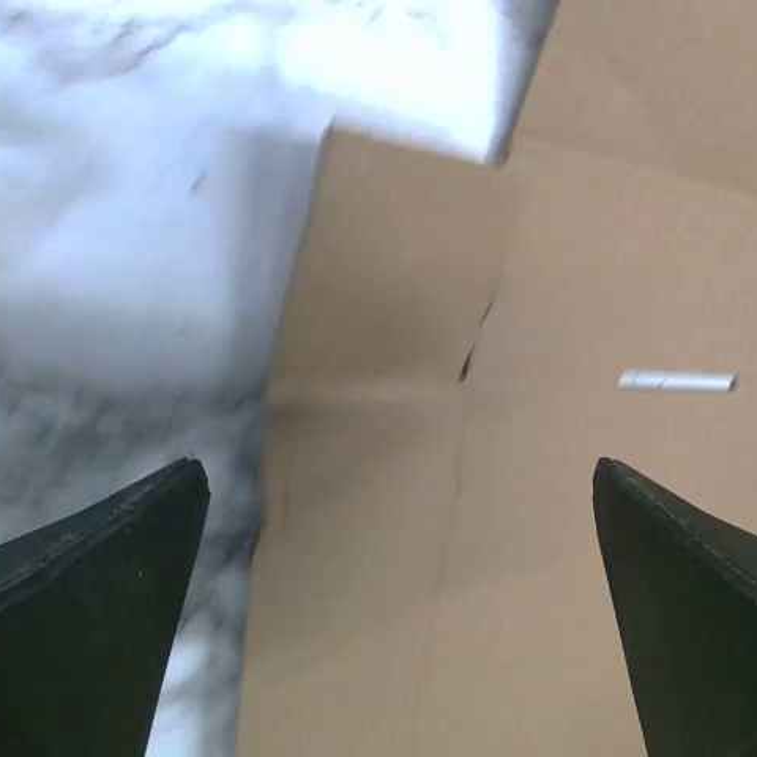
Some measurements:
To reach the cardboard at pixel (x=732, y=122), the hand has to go right.
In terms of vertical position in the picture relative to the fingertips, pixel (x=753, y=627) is further down.
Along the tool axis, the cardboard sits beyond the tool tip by 12.3 cm.
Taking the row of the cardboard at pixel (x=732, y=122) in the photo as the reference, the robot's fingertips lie below it.
